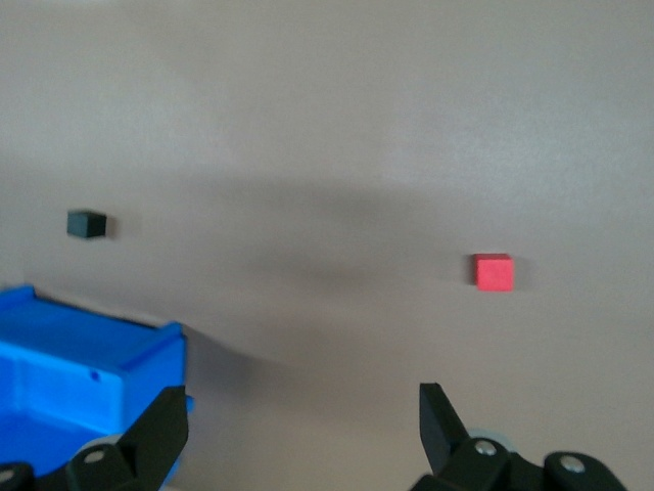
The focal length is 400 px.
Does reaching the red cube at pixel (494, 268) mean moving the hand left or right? Right
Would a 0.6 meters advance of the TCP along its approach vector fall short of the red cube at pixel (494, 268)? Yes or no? No
